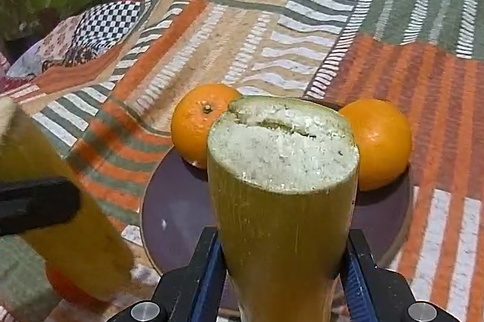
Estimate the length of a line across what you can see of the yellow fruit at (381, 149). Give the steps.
True size ≈ 5.7 cm
Endpoints: (369, 99), (390, 182)
Size in the image = √((390 − 369)² + (182 − 99)²) = 86 px
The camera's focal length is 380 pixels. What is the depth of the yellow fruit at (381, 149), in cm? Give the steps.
Depth = focal length × true size ÷ size in the image = 380 × 5.7 ÷ 86 = 25.2 cm
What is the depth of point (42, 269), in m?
0.25
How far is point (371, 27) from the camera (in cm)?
40.0
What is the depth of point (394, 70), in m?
0.35
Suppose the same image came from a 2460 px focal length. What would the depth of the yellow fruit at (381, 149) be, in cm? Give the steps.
Depth = focal length × true size ÷ size in the image = 2460 × 5.7 ÷ 86 = 163.0 cm
